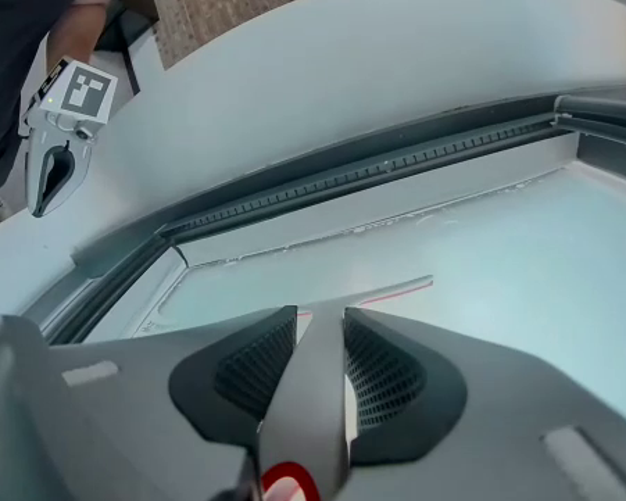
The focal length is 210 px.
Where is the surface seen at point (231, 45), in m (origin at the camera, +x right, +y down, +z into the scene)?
(-0.141, -0.319, 0.226)

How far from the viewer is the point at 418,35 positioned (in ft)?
0.625

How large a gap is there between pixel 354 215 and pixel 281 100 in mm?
223

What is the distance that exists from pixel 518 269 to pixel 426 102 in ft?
0.930

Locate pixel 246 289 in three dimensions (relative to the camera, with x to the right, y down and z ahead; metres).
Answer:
(-0.089, 0.053, 0.281)

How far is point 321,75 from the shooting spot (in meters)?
0.253

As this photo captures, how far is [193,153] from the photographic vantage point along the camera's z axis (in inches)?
13.98

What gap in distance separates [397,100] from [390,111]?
22 millimetres

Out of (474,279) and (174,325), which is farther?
(174,325)

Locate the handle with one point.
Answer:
[308,400]

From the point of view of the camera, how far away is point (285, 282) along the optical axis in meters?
0.267

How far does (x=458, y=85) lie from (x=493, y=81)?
7.4 cm

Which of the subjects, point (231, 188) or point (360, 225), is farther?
point (231, 188)

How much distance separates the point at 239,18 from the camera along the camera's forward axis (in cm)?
20.1

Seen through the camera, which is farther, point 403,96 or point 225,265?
point 225,265

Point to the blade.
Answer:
[362, 294]

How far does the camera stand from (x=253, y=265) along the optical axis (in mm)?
322

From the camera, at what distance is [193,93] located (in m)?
0.281

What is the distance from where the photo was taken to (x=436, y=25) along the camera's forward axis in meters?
0.174
